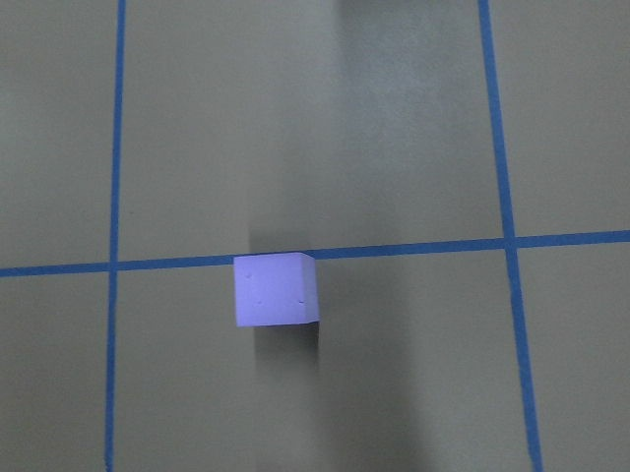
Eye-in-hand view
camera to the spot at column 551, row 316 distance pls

about 39.9 centimeters

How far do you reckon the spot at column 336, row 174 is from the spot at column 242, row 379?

about 22.2 centimeters

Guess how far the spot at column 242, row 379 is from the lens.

about 44.3 centimeters

